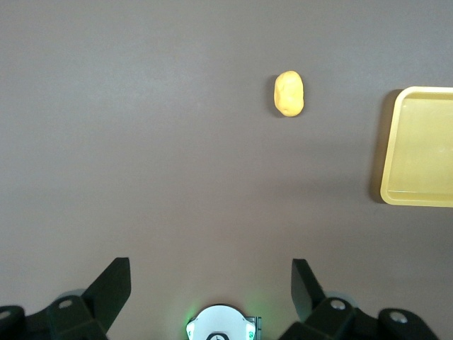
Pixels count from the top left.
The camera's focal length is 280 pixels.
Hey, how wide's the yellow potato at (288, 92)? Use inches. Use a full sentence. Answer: The yellow potato at (288, 92) is roughly 2.3 in across.
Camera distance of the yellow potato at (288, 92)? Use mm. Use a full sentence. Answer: The yellow potato at (288, 92) lies at roughly 553 mm from the camera.
